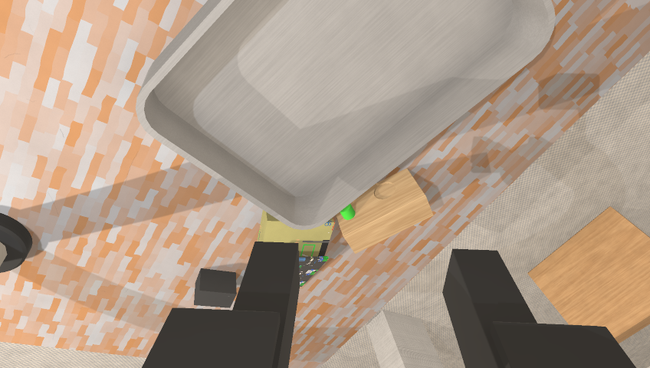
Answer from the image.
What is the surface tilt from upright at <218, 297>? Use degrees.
About 90 deg
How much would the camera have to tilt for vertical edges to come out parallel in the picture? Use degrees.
About 51 deg
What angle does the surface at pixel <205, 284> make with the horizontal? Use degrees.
About 90 deg
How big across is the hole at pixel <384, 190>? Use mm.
About 31 mm
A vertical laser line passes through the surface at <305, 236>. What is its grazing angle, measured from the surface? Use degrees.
About 90 deg
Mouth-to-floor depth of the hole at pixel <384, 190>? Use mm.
About 3 mm
